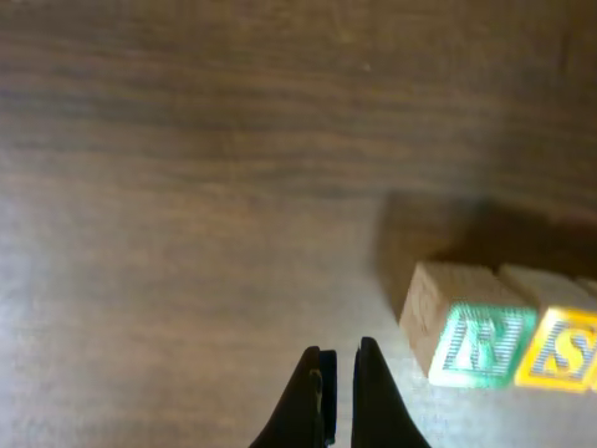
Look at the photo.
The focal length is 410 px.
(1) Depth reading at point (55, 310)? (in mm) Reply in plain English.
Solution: The camera is 144 mm from point (55, 310).
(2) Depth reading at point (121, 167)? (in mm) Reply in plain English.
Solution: The camera is 129 mm from point (121, 167).
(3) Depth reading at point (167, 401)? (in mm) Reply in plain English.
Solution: The camera is 161 mm from point (167, 401).
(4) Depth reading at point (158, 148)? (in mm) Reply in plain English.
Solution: The camera is 127 mm from point (158, 148).
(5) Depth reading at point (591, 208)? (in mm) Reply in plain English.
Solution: The camera is 143 mm from point (591, 208).
